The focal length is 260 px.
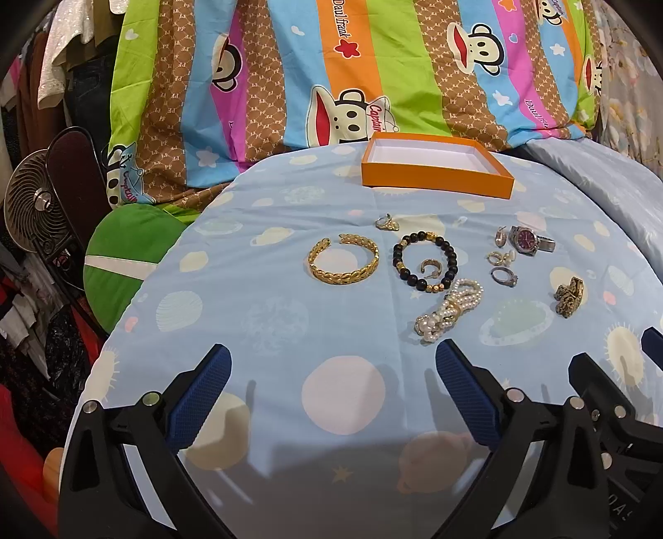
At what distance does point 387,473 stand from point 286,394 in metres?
0.073

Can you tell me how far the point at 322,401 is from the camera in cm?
12.9

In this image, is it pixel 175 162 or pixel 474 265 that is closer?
pixel 474 265

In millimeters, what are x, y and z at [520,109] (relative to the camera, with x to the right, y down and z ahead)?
(536, -453, 462)

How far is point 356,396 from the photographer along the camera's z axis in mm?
130

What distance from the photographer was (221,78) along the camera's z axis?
0.508 meters

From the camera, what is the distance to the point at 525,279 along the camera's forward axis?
0.560 feet

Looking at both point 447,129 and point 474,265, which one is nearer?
point 474,265

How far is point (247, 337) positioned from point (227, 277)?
0.072 meters

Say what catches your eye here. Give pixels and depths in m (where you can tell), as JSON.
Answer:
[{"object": "empty orange box", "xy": [435, 178], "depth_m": 0.286}, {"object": "gold watch", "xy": [571, 297]}, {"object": "gold cuff bangle", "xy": [343, 264]}, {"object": "black bead bracelet", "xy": [423, 262]}, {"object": "stone ring", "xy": [503, 276]}, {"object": "green cushion", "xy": [124, 265], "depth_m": 0.372}]

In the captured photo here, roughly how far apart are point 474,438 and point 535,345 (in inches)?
4.23

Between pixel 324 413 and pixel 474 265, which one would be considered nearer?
pixel 324 413

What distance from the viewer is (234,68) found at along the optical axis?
51.6 cm

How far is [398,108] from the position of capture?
508 mm

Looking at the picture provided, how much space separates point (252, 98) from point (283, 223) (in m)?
0.517

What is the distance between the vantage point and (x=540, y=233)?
213 mm

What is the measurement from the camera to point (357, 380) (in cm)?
13.7

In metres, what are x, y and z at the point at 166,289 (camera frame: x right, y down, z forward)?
(-0.162, 0.019, 0.213)
